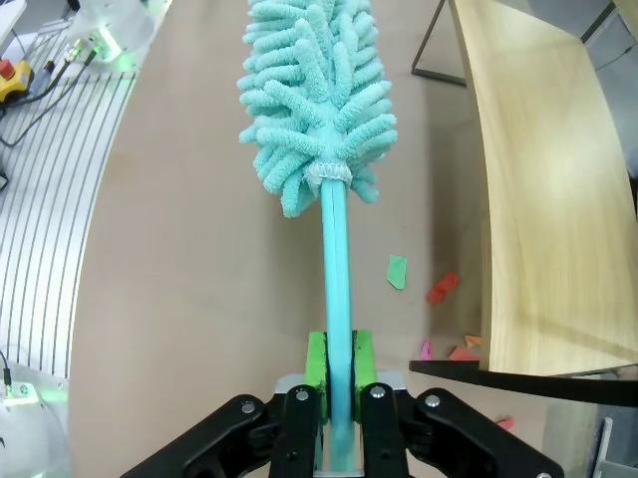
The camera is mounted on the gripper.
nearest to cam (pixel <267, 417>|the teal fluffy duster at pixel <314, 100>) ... Pixel <267, 417>
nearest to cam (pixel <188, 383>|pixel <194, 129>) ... Pixel <188, 383>
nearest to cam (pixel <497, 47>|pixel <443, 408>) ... Pixel <443, 408>
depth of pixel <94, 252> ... 38 centimeters
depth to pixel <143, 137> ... 42 centimeters
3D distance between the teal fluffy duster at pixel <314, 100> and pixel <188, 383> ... 33 centimeters
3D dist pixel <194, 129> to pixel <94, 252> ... 20 centimeters
